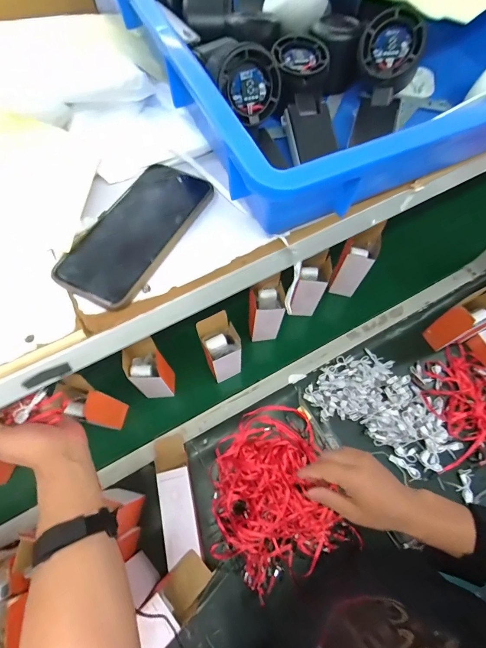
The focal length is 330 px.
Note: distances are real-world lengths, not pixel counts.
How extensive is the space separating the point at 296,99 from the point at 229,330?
1.354ft

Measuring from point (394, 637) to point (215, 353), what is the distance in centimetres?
45.4

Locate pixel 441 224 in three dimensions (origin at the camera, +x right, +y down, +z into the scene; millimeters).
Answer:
(636, -319, 1071)

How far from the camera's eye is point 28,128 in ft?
0.996

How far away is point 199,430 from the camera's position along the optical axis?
2.452ft

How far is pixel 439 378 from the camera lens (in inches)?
30.47

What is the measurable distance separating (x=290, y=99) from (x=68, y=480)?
1.564 feet

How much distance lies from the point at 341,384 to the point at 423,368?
0.682ft

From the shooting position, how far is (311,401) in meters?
0.769

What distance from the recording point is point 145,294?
28.3 centimetres

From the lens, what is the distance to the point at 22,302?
29.9 centimetres

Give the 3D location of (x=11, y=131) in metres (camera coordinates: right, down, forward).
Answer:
(-0.208, -0.173, 0.300)

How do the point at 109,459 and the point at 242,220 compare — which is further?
the point at 109,459

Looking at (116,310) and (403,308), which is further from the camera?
(403,308)

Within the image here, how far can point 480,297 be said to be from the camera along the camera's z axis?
2.121 ft

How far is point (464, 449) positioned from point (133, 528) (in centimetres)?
70.7

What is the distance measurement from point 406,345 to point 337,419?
1.000 feet

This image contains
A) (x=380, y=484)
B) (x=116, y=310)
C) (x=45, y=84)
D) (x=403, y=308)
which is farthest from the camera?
(x=403, y=308)

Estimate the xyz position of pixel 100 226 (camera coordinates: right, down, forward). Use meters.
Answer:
(-0.132, -0.090, 0.308)

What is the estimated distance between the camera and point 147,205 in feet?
1.046

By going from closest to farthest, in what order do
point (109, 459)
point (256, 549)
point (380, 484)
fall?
1. point (380, 484)
2. point (256, 549)
3. point (109, 459)

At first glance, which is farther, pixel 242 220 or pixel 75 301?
pixel 242 220

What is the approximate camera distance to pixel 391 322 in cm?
87.5
